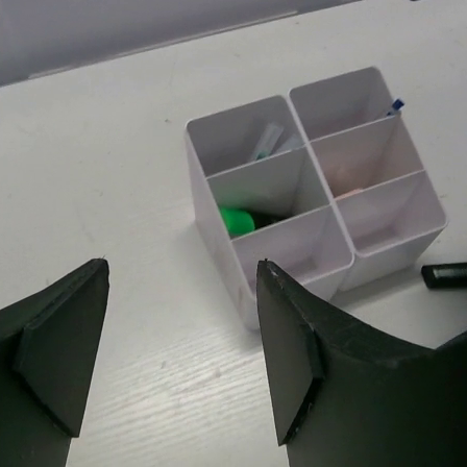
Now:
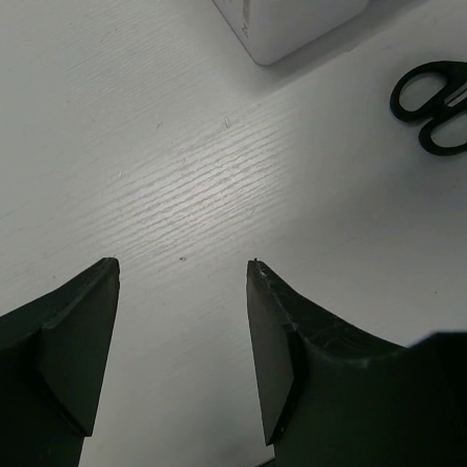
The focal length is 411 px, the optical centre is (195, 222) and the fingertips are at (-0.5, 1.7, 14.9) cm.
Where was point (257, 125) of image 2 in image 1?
[242, 379]
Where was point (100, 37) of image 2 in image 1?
[130, 285]
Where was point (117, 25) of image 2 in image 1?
[144, 279]
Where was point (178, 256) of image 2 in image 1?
out of view
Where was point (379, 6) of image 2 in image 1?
[342, 298]
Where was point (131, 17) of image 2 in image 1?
[157, 275]
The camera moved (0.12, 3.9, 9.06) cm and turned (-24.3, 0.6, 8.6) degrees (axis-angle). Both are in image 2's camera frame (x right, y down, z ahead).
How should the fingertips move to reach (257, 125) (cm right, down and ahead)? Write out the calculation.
In image 1: (242, 379)
Lens distortion: small
Corrected for the turn = (242, 379) rotated by (24.3, -0.6, -8.6) degrees = (244, 190)
Disparity in y = 190 - 125 = 65 px
Pixels from centre = 190 - 222 = -32 px
Depth = (focal length × move down - pixels from centre × move ahead) / disparity = (411 × 3.9 - (-32) × 9.06) / 65 = (1602.9 - (-289.92)) / 65 = 1892.82 / 65 = 29.1 cm
Right of the camera = (x - centre x) × depth / focal length = (257 - 195) × 29.1 / 411 = 4.4 cm
Down from the camera = (y - centre y) × depth / focal length = (125 - 222) × 29.1 / 411 = -6.9 cm
From the fingertips = (right, down, depth) - fingertips = (4.4, -6.9, 29.1) - (-0.5, 1.7, 14.9) = (4.9, -8.6, 14.2) cm
Would closing now pinch that exact spot? no
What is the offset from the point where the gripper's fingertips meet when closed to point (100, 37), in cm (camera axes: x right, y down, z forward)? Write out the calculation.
In image 1: (130, 285)
Lens distortion: small
Corrected for the turn = (130, 285) rotated by (24.3, -0.6, -8.6) degrees = (121, 118)
Disparity in y = 118 - 37 = 81 px
Pixels from centre = 118 - 222 = -104 px
Depth = (focal length × move down - pixels from centre × move ahead) / disparity = (411 × 3.9 - (-104) × 9.06) / 81 = (1602.9 - (-942.24)) / 81 = 2545.14 / 81 = 31.4 cm
Right of the camera ≈ -7.3 cm
Down from the camera ≈ -14.3 cm
From the fingertips = (right, down, depth) - fingertips = (-7.3, -14.3, 31.4) - (-0.5, 1.7, 14.9) = (-6.8, -16.0, 16.5) cm
Would closing now pinch that exact spot? no
